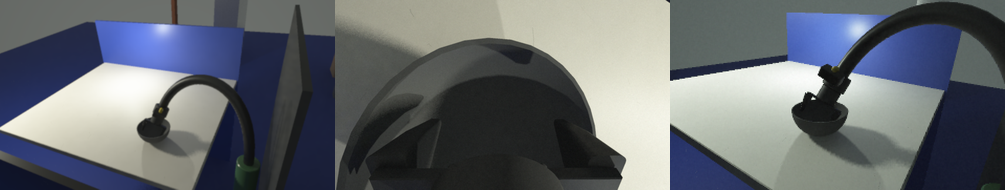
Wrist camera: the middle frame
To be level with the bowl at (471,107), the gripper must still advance 0.034 m.
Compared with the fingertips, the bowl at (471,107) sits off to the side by 0.023 m to the left.
